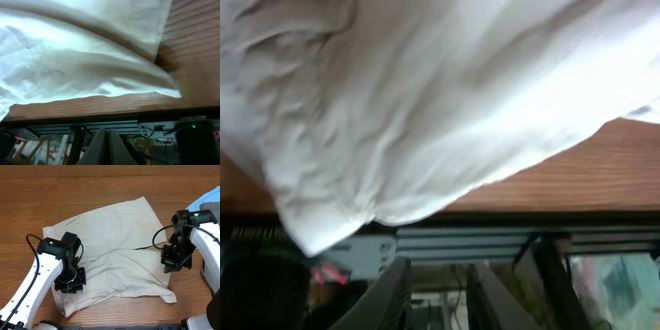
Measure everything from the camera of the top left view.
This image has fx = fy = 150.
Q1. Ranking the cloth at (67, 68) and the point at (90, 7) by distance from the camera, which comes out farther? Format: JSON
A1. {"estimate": "cloth at (67, 68)"}

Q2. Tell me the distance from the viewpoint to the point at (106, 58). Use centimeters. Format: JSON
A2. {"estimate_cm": 20.3}

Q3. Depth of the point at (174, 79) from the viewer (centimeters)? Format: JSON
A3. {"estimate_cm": 23.5}

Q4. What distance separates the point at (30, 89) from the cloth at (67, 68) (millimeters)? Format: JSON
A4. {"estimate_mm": 72}

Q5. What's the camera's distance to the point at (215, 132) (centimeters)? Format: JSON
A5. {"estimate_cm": 27.0}

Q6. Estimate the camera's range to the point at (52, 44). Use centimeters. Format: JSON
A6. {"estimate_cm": 20.3}

